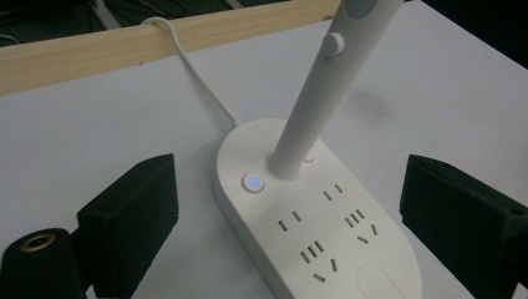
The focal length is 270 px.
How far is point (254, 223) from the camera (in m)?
0.178
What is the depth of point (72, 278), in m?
0.051
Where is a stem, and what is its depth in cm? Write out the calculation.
Position in the image: (318, 94)
Edges: (311, 70), (345, 92)
Span in the image = sqrt((345 - 311)^2 + (92 - 70)^2) = 40 px
Real span: about 2.0 cm
Depth = focal length * real span / span in the image = 270 * 2.0 / 40 = 13.5 cm
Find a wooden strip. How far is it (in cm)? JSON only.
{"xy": [125, 42], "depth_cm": 32.1}
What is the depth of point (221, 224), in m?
0.204
